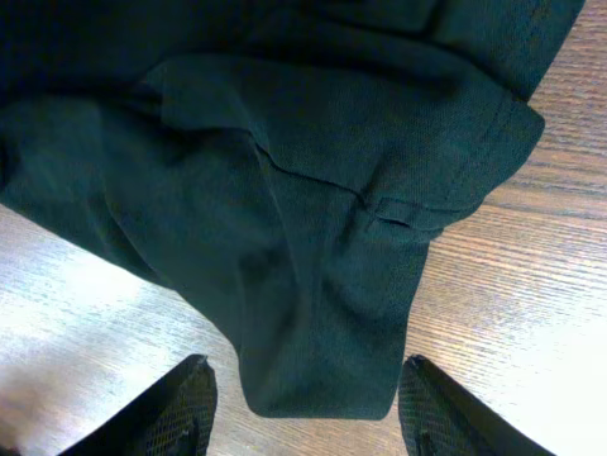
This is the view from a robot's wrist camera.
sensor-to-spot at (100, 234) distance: 27 cm
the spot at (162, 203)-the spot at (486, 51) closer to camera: the spot at (486, 51)
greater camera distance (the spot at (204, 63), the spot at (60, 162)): the spot at (60, 162)
